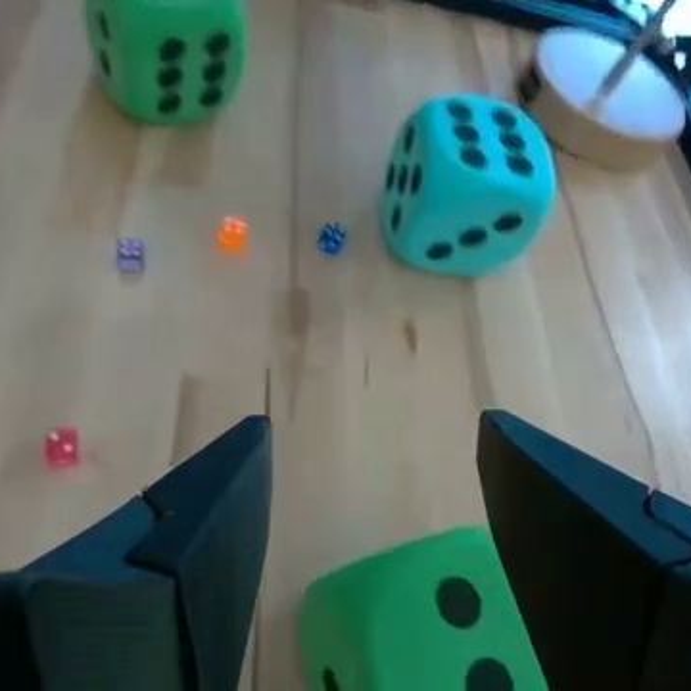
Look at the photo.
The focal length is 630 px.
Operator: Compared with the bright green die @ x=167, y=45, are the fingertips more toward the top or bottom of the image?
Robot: bottom
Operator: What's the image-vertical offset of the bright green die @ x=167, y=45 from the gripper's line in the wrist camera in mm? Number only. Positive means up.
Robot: +91
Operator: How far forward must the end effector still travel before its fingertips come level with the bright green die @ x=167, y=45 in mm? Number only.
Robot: 298
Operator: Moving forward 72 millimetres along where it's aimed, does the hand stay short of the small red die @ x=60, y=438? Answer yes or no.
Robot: yes
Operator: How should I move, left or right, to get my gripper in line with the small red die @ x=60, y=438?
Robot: left
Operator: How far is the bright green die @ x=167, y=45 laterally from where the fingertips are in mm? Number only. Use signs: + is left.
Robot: +104
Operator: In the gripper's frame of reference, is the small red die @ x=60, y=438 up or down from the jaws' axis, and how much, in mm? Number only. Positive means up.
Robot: -80
